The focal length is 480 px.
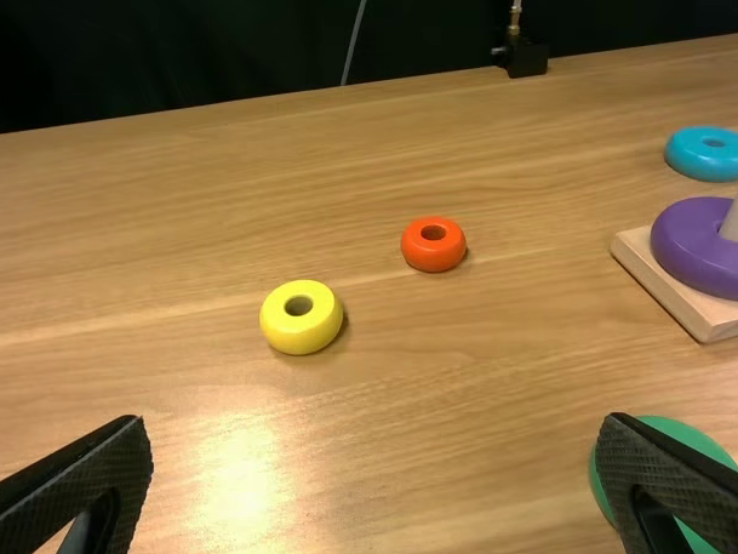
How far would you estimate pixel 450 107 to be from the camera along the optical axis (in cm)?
50.9

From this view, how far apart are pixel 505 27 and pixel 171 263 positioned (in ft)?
1.630

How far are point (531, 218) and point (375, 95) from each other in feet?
0.930

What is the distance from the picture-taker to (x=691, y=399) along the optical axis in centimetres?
23.4

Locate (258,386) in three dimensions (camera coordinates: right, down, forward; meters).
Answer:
(-0.061, 0.060, 0.260)

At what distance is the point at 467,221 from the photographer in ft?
1.169

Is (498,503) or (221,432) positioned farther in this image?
(221,432)

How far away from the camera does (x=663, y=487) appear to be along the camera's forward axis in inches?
2.54

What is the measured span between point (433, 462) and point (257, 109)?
1.502 ft

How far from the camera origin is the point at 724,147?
0.372 metres

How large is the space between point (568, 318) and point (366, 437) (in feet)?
0.456

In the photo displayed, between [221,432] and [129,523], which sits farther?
[221,432]

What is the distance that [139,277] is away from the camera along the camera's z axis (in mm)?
337

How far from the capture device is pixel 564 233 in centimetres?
33.8

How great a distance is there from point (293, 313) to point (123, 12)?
23.48 inches

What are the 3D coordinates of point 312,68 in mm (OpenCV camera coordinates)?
(-86, -313, 708)

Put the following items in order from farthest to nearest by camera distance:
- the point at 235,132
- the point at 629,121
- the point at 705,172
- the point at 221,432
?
the point at 235,132, the point at 629,121, the point at 705,172, the point at 221,432

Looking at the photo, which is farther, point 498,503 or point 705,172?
point 705,172

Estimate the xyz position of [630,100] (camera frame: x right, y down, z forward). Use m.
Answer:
(0.275, -0.186, 0.493)

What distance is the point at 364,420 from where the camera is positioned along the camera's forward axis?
0.787 feet

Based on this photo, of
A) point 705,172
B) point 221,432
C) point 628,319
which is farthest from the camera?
point 705,172

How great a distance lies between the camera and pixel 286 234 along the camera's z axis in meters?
0.362

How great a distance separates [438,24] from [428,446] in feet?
2.112
